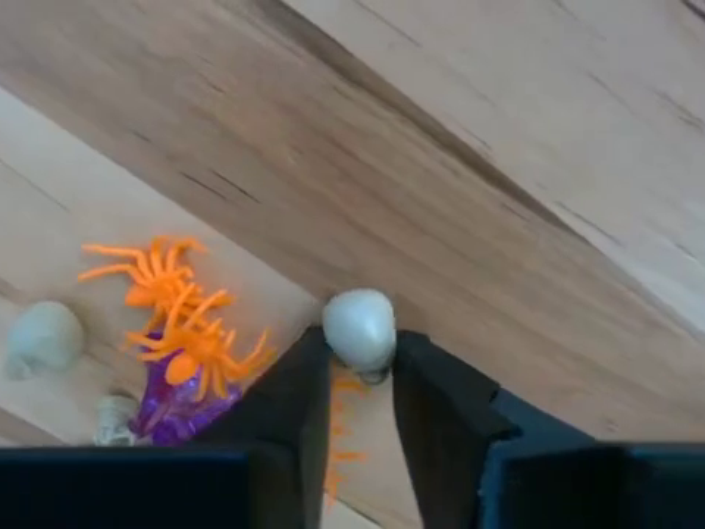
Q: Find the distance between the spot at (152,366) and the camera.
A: The camera is 0.108m from the spot at (152,366).
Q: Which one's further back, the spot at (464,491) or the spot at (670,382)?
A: Farther: the spot at (670,382)
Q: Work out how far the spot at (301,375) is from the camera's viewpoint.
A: Roughly 0.078m.
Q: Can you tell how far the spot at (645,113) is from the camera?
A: Looks like 0.084m.
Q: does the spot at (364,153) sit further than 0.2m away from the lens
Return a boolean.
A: False
